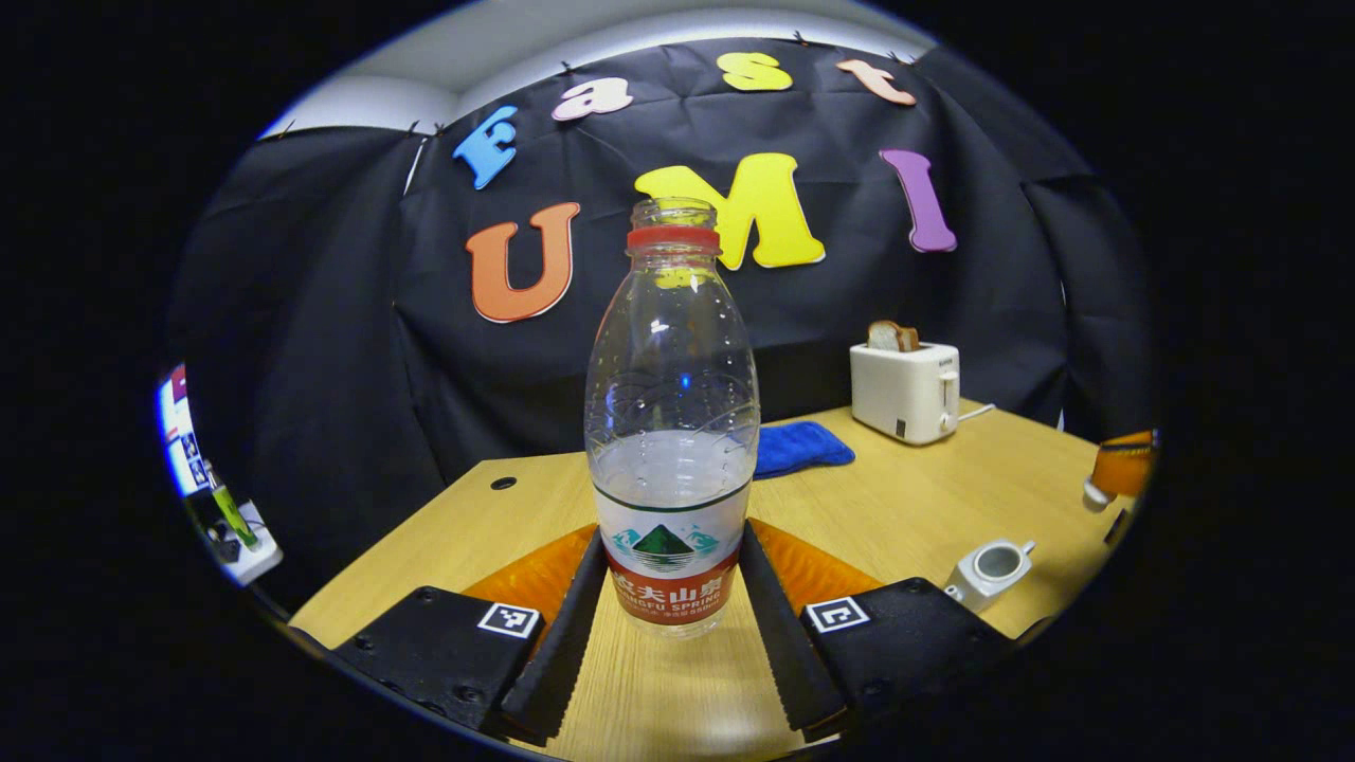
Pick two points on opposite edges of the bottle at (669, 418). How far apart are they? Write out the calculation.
Physical span ≈ 5.1 cm
Opposite edges: (584, 418), (759, 418)
Span in the image = 759 - 584 = 175 px
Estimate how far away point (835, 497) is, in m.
0.340
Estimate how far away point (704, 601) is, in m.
0.104
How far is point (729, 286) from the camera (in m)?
0.577
